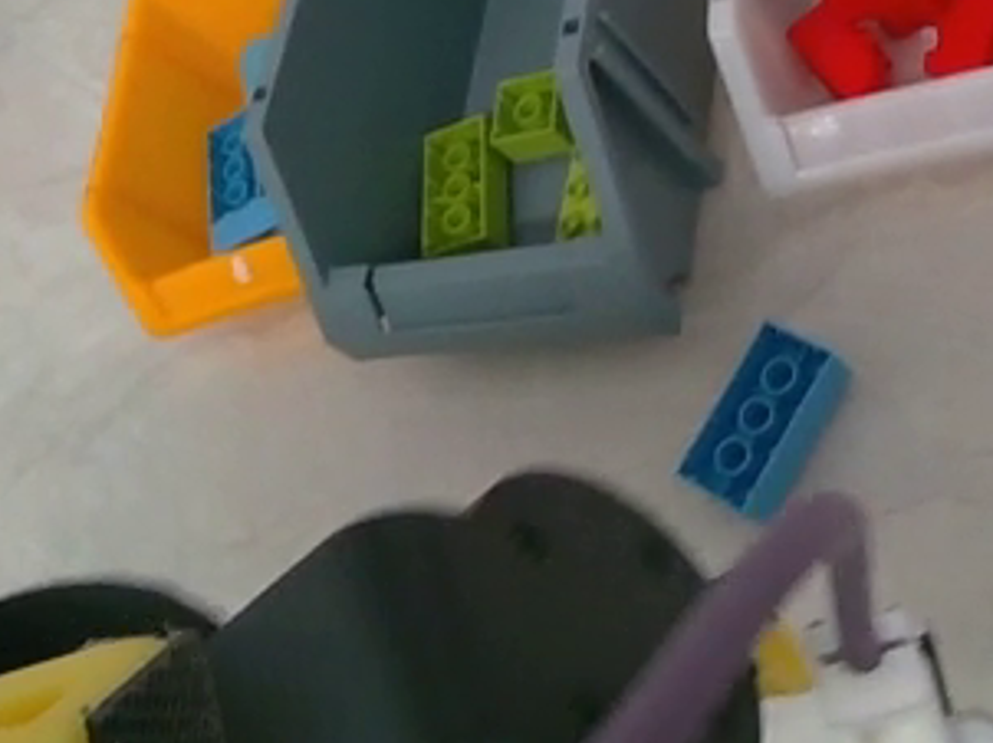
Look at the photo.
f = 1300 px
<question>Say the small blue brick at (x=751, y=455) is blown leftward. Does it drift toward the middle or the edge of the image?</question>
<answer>the middle</answer>
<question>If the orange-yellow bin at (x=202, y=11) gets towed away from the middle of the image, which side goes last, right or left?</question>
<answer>right</answer>
